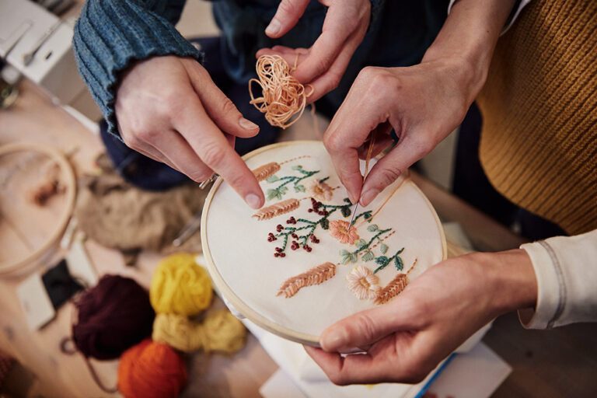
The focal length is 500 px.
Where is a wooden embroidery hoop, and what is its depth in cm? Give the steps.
Position in the image: (236, 298)
Opposite edges: (215, 282), (427, 200)
Apparent span = sqrt((427 - 215)**2 + (282 - 200)**2) = 227 px
Physical span ~ 15.8 cm
Depth = focal length * physical span / apparent span = 500 * 15.8 / 227 = 34.8 cm
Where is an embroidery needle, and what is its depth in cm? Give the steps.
Position in the image: (365, 173)
Opposite edges: (349, 228), (375, 130)
Apparent span = sqrt((375 - 349)**2 + (228 - 130)**2) = 101 px
Physical span ~ 8.0 cm
Depth = focal length * physical span / apparent span = 500 * 8.0 / 101 = 39.6 cm
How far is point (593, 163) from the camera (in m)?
0.403
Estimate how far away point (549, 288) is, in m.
0.331
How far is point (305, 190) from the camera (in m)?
0.407
